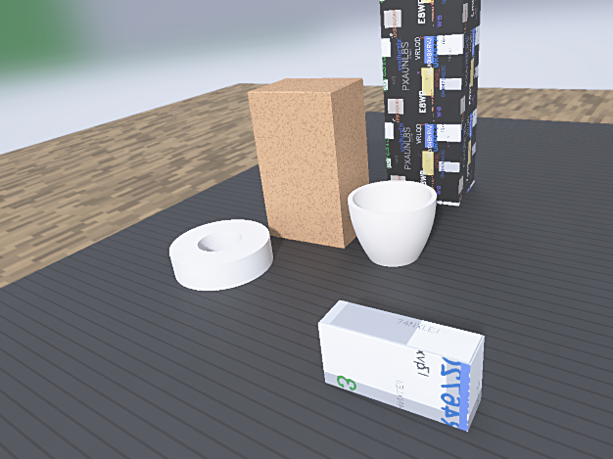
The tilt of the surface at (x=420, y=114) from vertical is 0°.
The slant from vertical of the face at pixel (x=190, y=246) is 90°.
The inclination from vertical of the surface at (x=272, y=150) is 0°.
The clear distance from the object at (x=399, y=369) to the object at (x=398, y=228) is 85 millimetres.
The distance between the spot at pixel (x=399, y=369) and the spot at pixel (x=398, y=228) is 118 millimetres.
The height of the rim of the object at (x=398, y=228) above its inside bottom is 41 millimetres.
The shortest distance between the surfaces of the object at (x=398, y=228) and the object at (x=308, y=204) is 7 millimetres.
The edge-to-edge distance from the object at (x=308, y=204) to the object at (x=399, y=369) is 121 millimetres.
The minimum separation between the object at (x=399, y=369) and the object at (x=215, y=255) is 106 millimetres.
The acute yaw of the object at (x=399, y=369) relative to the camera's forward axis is 55°.
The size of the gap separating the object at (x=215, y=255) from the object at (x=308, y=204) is 14 millimetres.
